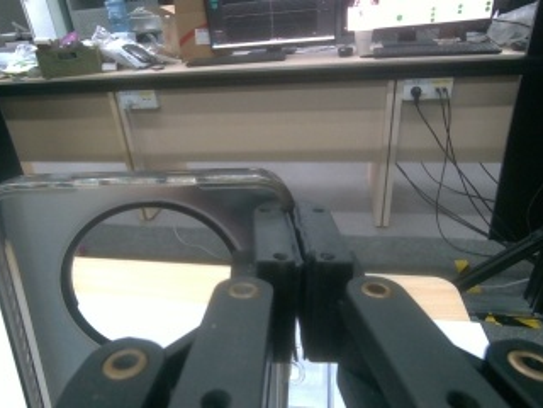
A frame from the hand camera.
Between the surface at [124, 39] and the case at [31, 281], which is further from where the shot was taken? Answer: The surface at [124, 39] is the farther one.
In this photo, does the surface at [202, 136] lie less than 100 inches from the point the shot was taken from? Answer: yes
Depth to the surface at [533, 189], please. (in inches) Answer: The surface at [533, 189] sits about 49.2 inches away.
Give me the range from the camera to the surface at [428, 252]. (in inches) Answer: The depth is 62.1 inches.
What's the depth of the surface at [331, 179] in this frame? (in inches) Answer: It's 90.0 inches away.
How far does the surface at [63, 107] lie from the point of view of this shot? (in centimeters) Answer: It's 168.0 centimeters away.
